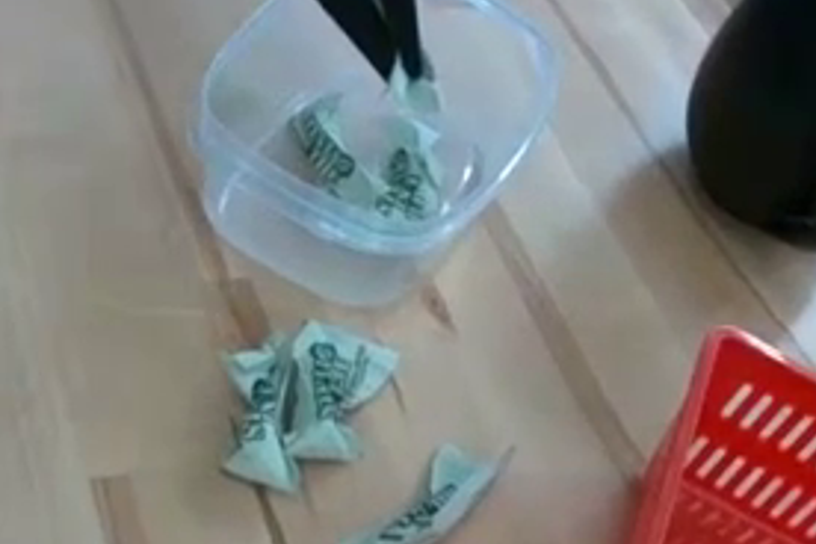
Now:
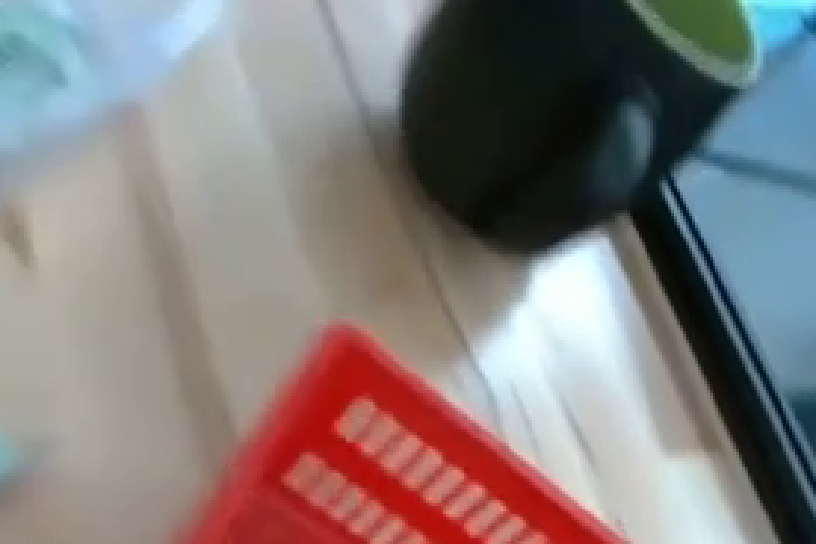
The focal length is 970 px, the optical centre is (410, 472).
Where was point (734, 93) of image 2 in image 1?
out of view
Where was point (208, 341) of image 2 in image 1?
[588, 363]
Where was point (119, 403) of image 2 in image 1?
[538, 420]
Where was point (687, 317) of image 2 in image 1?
out of view
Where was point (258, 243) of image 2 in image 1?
[605, 279]
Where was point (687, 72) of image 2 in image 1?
out of view
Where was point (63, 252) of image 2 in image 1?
[472, 314]
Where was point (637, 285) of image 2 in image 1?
out of view
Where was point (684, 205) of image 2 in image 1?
out of view
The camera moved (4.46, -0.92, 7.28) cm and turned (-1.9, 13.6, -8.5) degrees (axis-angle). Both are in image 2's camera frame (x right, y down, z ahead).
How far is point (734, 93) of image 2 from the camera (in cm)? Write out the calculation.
Same point in image 1: out of view, so can't triangulate
Depth by eye ≈ 30.3 cm
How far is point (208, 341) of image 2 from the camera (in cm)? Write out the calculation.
Same point in image 1: (588, 363)
Lens distortion: small
With the camera's turn undone = (588, 363) rotated by (1.9, -13.6, 8.5) degrees = (373, 343)
Disparity in x = 373 - 208 = 165 px
Pixels from centre = 373 - 410 = -37 px
Depth = (focal length * move right - pixels from centre * move ahead) / disparity = (970 * 4.46 - (-37) * 7.28) / 165 = (4326.2 - (-269.36)) / 165 = 4595.56 / 165 = 27.9 cm
